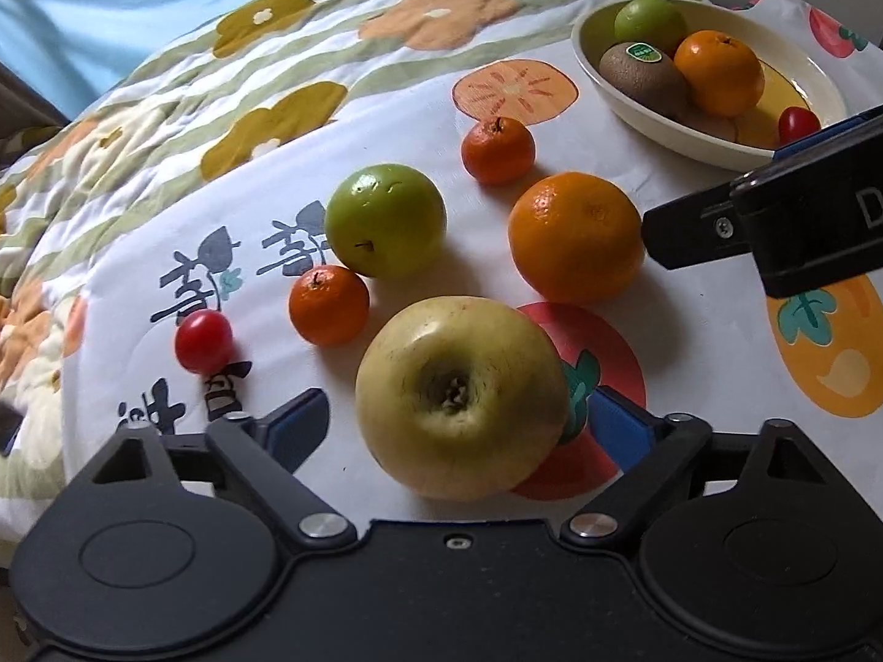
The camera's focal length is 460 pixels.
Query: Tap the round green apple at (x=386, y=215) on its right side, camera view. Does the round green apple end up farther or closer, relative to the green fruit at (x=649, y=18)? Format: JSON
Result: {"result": "farther"}
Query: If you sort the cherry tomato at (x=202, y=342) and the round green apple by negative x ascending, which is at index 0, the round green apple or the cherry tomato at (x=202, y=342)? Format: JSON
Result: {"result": "the round green apple"}
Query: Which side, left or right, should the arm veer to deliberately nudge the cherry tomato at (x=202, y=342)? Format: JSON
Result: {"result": "left"}
